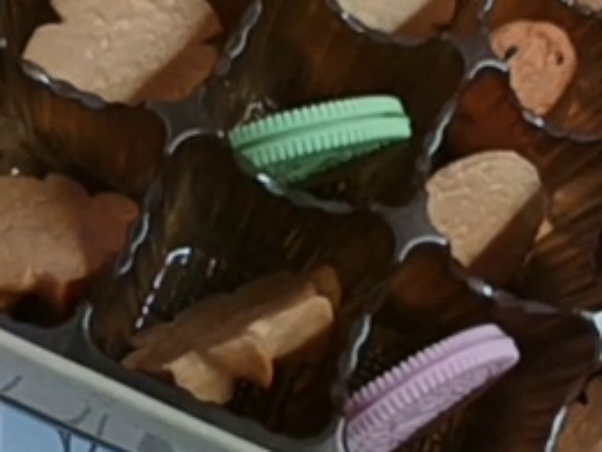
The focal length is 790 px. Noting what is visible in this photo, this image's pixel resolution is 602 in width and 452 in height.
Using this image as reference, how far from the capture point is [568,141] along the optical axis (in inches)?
6.36

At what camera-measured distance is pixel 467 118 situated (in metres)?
0.161

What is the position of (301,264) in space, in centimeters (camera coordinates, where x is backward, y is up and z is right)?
(-14.9, -0.7, 0.0)

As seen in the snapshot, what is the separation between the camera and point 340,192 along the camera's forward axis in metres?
0.152

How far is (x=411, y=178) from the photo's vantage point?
0.146 metres

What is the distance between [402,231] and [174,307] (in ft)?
0.179

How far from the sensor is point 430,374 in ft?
0.429

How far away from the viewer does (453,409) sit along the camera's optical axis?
0.154m

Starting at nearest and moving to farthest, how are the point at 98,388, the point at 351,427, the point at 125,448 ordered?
the point at 98,388, the point at 351,427, the point at 125,448

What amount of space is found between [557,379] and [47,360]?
3.65 inches

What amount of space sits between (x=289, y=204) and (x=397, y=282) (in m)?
0.024

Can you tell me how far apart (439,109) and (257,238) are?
0.146 feet

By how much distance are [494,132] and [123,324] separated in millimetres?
85

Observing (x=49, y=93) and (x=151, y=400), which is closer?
(x=151, y=400)

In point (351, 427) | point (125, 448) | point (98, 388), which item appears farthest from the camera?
point (125, 448)

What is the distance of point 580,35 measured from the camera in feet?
0.599

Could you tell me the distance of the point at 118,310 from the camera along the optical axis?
0.133 meters

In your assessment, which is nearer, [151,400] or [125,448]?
[151,400]

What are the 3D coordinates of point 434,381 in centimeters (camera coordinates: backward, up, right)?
(-13.0, -2.6, 2.3)

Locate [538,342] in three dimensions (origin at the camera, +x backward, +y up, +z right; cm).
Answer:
(-14.5, -2.2, 4.6)

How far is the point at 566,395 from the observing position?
0.140 m

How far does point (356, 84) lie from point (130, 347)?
0.071m
